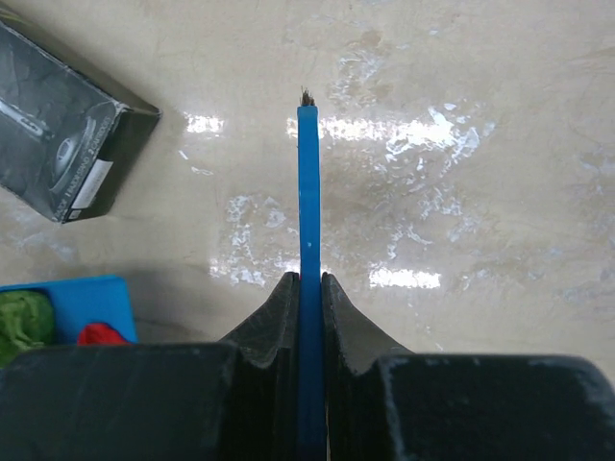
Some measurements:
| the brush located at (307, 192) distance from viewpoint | 5 in |
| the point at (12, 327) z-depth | 10 in |
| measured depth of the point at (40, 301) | 10 in |
